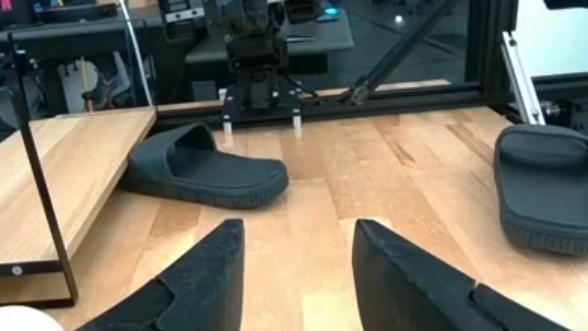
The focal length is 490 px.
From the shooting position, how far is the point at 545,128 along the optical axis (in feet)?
1.758

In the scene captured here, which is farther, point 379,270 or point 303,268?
point 303,268

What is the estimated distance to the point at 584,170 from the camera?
1.618 feet

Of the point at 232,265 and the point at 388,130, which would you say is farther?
the point at 388,130

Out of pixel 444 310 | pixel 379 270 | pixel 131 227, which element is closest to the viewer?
pixel 444 310

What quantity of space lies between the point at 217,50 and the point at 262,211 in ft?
1.981

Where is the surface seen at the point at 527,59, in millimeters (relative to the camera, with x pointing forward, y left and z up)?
(790, -365, 167)

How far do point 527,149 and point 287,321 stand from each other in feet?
1.106

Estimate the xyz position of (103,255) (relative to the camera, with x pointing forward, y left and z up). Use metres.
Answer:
(0.449, 0.181, -0.085)

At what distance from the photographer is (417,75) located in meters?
0.838

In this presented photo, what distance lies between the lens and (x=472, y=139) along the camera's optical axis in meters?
0.662

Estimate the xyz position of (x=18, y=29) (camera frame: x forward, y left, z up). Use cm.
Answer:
(111.0, 66.1, 32.6)

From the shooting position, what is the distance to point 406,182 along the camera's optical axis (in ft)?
1.816

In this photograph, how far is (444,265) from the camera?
0.082m

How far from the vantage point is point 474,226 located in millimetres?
457

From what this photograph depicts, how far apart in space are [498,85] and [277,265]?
52.9cm

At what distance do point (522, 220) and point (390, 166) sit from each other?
0.204 metres

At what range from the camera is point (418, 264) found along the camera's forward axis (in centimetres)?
8.2

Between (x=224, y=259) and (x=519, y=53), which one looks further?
(x=519, y=53)

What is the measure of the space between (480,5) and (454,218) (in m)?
0.424

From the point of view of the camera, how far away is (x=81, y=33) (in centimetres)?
107.9

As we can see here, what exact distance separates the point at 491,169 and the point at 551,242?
18.3cm

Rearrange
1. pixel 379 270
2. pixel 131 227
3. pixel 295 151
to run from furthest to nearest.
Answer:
pixel 295 151, pixel 131 227, pixel 379 270
